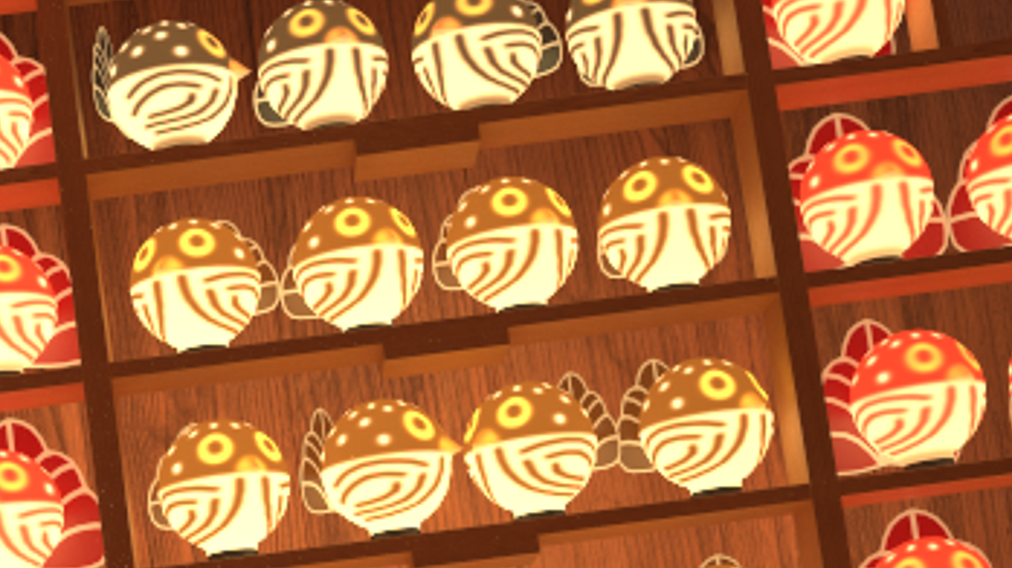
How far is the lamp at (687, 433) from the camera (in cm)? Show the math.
Opposite edges: (618, 423), (775, 423)
Real size ≈ 16.5 cm
Size in the image = 775 − 618 = 157 px
Focal length ≈ 2560 px
Distance = focal length × real size / size in the image = 2560 × 16.5 / 157 = 269.0 cm
